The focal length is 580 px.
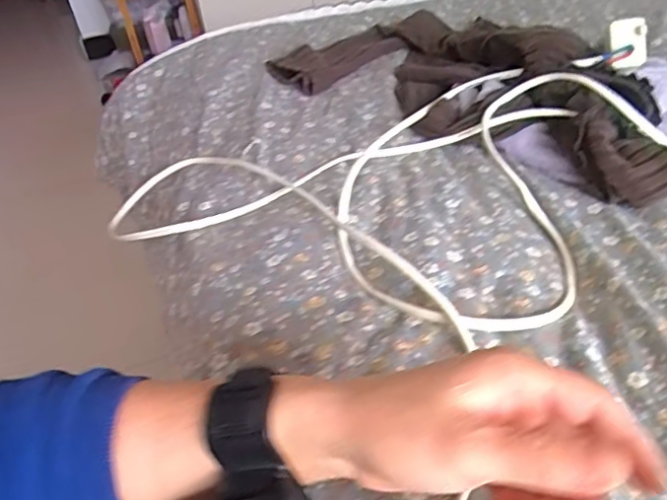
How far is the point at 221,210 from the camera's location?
1.904 feet

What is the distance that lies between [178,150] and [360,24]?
0.378m

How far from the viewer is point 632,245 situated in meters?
0.488

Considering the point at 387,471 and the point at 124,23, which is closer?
the point at 387,471

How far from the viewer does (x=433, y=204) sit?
0.535 m

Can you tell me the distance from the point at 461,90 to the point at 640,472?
0.524m

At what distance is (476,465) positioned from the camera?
0.754 ft

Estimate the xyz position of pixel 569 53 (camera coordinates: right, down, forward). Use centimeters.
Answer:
(26.9, -22.3, 64.4)

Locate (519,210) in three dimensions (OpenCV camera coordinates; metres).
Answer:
(0.176, -0.037, 0.538)

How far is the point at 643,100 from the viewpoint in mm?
602

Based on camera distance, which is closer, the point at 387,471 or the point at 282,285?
the point at 387,471

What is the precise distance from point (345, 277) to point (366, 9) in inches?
26.80

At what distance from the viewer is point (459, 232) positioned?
504 mm

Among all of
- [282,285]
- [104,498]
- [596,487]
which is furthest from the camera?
[282,285]

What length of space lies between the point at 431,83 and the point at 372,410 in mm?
567

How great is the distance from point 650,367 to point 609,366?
2.6 centimetres

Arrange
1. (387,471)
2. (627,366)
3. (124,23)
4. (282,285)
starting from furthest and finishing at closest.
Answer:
(124,23) → (282,285) → (627,366) → (387,471)

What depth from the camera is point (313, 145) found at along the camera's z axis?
0.636 meters

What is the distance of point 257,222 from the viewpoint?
542mm

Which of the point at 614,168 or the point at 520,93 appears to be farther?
the point at 520,93

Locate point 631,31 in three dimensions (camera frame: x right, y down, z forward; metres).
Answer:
(0.328, -0.241, 0.621)

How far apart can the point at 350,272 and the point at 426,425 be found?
0.815 ft
